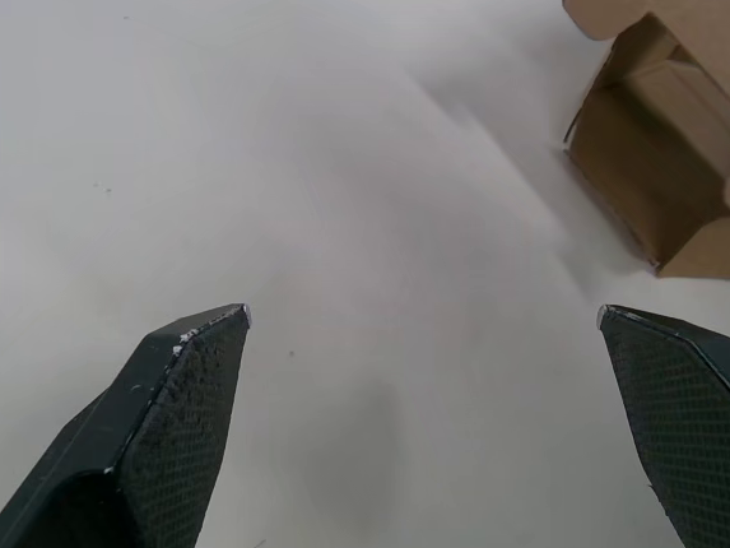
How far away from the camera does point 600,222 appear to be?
0.600ft

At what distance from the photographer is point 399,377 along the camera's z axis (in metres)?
0.14

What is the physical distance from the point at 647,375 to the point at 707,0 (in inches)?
4.53

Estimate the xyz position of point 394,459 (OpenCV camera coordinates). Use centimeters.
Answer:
(0.8, 4.7, 12.6)

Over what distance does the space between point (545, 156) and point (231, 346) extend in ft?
0.50

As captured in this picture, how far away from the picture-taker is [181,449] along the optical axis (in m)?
0.07

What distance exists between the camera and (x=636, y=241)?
18.2 centimetres

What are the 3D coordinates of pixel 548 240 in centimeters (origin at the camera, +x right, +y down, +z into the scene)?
(6.4, -1.2, 17.3)

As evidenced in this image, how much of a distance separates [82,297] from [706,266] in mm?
201

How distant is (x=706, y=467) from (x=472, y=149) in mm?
143

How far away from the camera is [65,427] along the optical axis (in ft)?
0.20

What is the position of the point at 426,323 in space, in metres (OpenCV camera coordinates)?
(0.018, 0.014, 0.148)

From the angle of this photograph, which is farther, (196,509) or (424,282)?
(424,282)

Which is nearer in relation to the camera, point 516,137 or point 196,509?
point 196,509

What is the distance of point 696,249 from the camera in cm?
16.6

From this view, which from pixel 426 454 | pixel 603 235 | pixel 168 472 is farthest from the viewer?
pixel 603 235

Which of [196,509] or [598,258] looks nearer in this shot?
[196,509]

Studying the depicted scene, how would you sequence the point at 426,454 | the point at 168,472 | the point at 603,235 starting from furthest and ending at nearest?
1. the point at 603,235
2. the point at 426,454
3. the point at 168,472

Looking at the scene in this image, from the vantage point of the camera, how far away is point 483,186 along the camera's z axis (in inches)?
7.10

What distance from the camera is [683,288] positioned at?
17.4 cm

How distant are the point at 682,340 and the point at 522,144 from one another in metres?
0.14

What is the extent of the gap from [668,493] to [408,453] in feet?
0.21

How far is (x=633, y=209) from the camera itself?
0.18 meters
